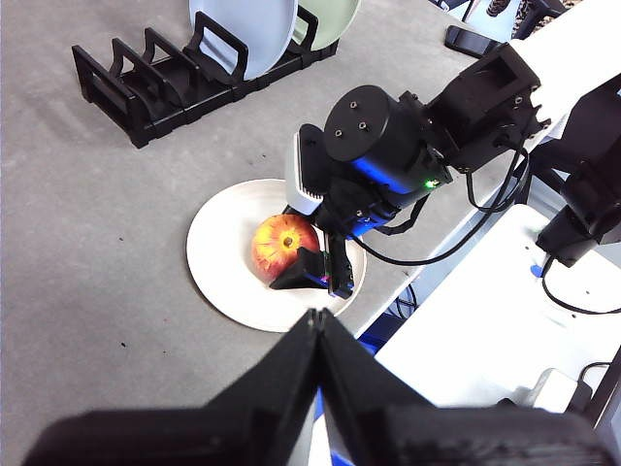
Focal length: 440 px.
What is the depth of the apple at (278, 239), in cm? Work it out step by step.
Actual size ≈ 5.5 cm
Opposite edges: (265, 220), (293, 262)
Size in the image = √((293 - 265)² + (262 - 220)²) = 50 px
Distance = focal length × actual size / size in the image = 440 × 5.5 / 50 = 48.4 cm
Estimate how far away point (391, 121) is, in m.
0.308
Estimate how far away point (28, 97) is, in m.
0.565
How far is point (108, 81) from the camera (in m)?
0.509
